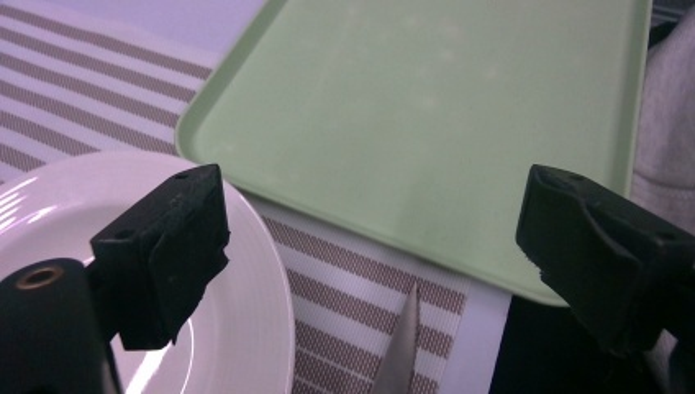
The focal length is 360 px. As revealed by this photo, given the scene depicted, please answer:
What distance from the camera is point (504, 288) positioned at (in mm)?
179

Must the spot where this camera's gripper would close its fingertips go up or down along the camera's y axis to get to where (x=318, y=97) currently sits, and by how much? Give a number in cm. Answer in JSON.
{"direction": "up", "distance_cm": 7.1}

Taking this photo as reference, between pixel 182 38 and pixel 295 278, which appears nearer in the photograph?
pixel 295 278

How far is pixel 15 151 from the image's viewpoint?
0.246m

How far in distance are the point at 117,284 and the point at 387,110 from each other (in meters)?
0.201

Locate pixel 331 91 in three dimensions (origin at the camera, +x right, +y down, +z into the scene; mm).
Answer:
(-11, -74, 249)

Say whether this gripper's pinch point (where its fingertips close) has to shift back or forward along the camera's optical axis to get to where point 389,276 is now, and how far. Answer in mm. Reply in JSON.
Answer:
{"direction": "forward", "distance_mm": 81}

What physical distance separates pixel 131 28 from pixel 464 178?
0.964 feet

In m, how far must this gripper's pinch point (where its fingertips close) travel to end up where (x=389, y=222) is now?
0.096

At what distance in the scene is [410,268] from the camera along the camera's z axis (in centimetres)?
19.4

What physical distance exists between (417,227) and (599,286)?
132 millimetres

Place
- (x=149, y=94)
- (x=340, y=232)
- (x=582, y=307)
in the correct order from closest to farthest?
1. (x=582, y=307)
2. (x=340, y=232)
3. (x=149, y=94)

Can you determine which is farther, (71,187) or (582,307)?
(71,187)

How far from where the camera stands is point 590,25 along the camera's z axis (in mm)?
261

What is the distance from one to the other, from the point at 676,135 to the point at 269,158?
291 mm

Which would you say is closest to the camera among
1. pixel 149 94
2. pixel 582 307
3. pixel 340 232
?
pixel 582 307

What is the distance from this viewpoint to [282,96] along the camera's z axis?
25.0 cm

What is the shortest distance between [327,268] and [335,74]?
140 mm

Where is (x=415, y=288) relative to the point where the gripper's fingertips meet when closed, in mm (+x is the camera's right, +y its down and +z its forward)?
(25, 45, 74)

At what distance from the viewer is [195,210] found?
0.267 feet

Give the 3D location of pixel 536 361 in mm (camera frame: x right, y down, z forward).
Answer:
(93, 81, 173)

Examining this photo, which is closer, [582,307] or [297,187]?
[582,307]

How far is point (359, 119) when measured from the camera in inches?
9.35

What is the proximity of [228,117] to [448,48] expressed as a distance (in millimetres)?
166

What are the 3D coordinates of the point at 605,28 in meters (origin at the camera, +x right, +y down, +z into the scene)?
(0.190, -0.124, 0.259)

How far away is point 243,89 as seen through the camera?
254mm

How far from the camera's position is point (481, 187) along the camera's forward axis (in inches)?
8.31
